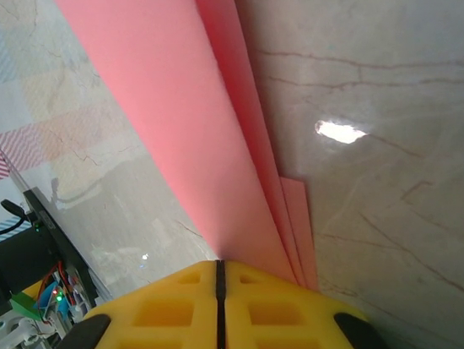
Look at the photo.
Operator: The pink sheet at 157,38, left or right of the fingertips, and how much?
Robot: 1.5 cm left
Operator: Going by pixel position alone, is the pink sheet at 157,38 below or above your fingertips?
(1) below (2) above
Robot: 2
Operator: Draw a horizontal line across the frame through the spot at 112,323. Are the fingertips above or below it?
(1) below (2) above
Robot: 2
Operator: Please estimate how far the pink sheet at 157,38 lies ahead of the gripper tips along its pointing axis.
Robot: 0.9 cm
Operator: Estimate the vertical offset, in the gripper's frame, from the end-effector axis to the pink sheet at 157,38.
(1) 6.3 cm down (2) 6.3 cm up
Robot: 2
